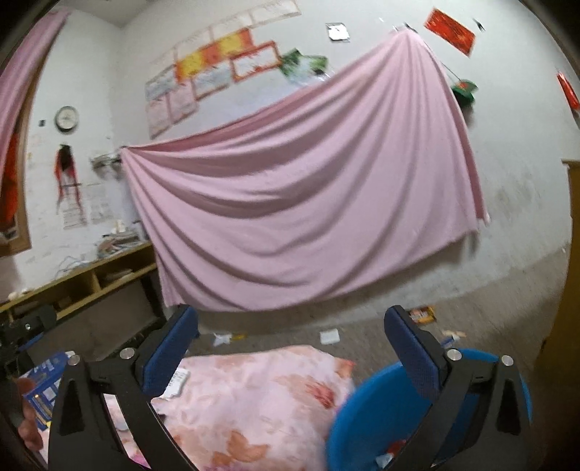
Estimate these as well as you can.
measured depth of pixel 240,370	30.3 cm.
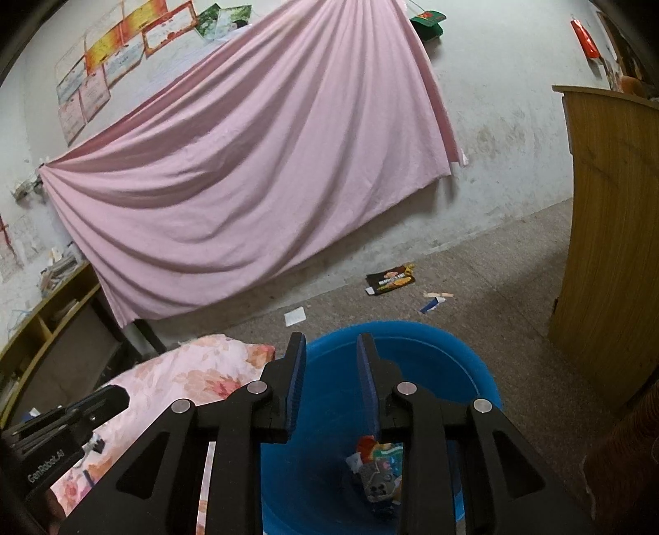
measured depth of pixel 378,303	104.5 cm.
